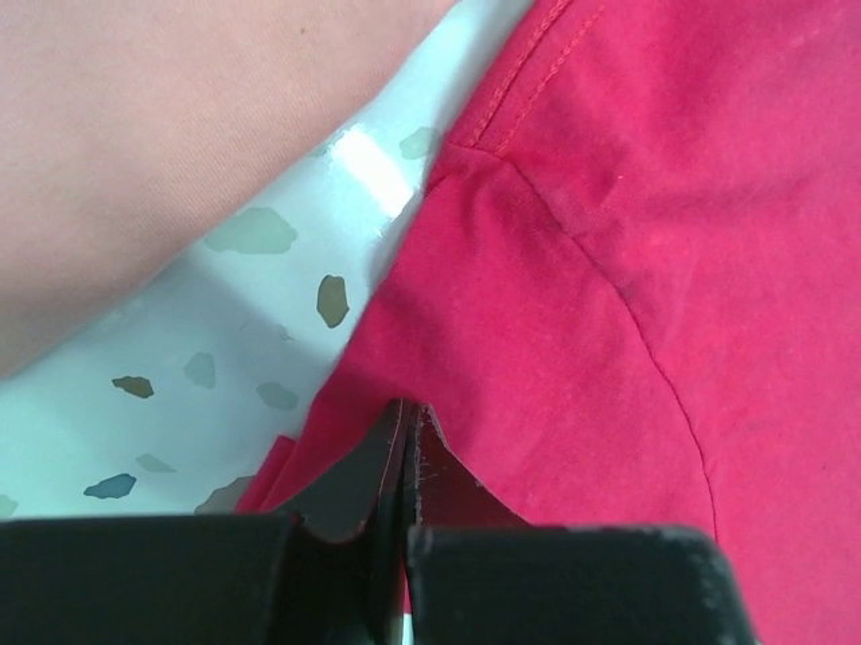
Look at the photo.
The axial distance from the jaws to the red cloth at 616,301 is 3 cm.
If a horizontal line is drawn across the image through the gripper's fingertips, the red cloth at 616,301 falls above it.
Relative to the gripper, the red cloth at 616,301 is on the right.
